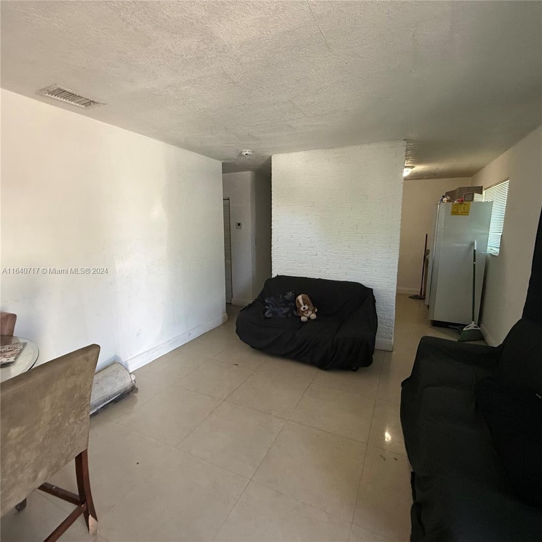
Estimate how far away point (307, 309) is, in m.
3.311
